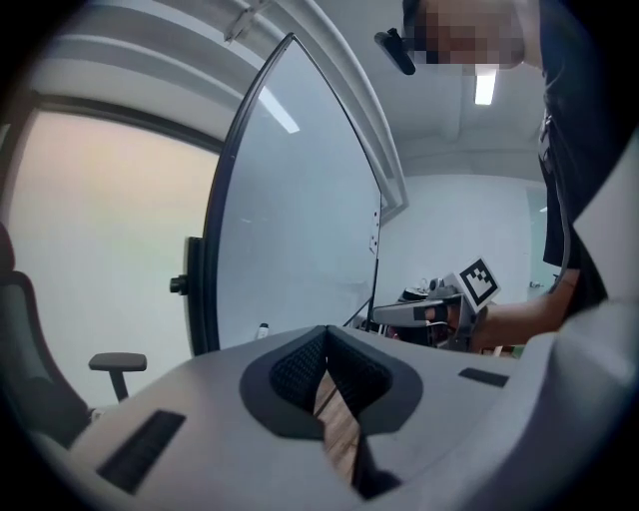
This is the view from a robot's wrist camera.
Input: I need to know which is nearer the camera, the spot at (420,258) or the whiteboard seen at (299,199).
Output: The whiteboard seen at (299,199)
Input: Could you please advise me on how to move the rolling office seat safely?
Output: Hold it firmly by the backrest and roll it slowly, keeping the floor ahead clear.
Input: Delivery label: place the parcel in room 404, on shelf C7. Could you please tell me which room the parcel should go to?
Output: Room 404
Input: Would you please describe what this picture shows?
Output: A wide-angle view from a gripper shows an indoor room with a person in dark clothing whose face is blurred, along with office furniture and other equipment.
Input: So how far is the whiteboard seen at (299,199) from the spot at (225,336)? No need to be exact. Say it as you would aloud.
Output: Thirty centimetres
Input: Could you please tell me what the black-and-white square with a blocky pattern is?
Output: A fiducial marker
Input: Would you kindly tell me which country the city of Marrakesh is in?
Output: Morocco
